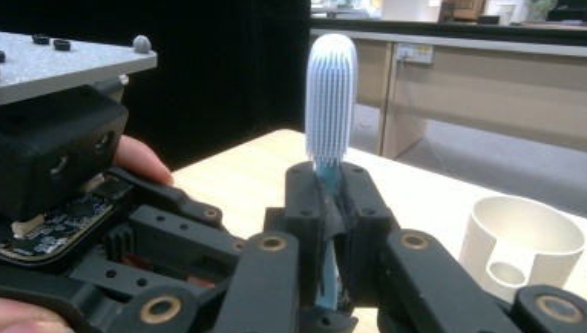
> Taking 10 centimetres as the threshold, is the mug at 521,249 beyond it from the camera? Write 1 for yes and 0 for no.
1
> Please report the distance between the lens and the spot at 307,214.
Approximately 8.0 centimetres
> closer to camera: the spot at 200,241 or the spot at 158,3?
The spot at 200,241
